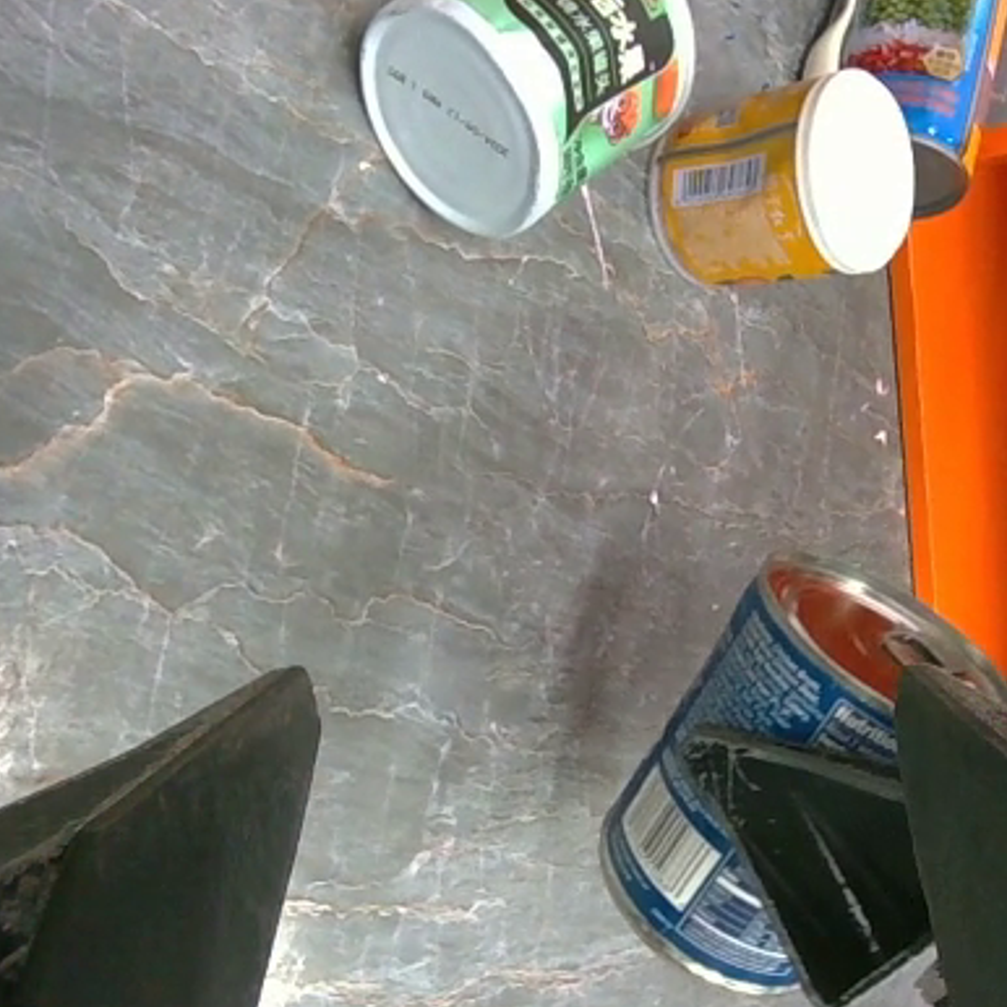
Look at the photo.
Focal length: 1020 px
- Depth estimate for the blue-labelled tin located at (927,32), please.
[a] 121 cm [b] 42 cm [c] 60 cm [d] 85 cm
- [b]
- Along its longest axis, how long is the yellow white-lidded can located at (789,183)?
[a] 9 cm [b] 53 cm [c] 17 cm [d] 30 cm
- [a]
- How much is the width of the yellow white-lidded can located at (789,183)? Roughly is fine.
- 6 cm.
